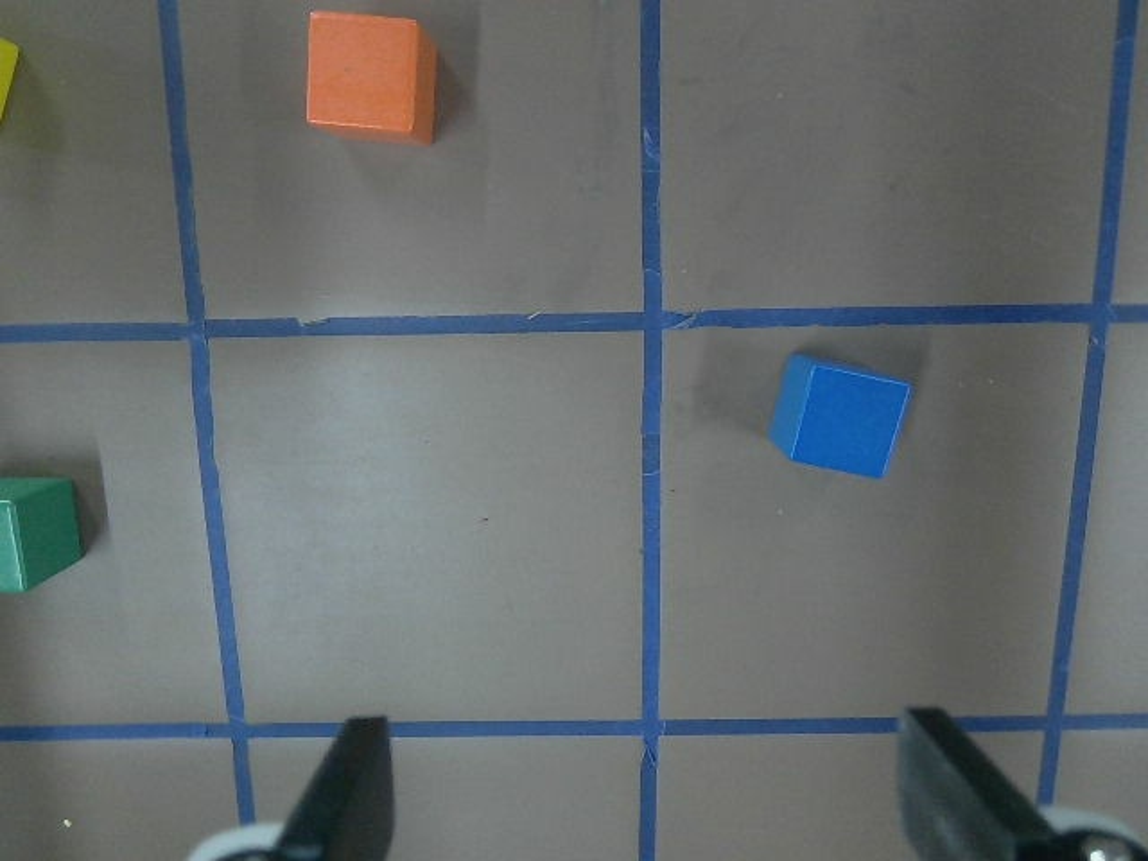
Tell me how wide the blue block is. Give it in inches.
about 2.5 in
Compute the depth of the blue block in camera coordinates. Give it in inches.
about 15.8 in
